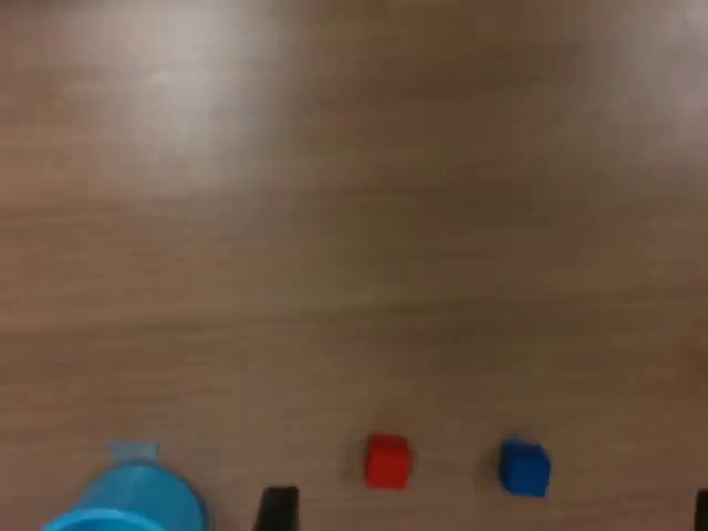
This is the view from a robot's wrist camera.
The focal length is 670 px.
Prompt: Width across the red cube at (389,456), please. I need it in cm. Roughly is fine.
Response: Probably around 3 cm.

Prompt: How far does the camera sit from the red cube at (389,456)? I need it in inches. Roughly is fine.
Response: Roughly 17 in.

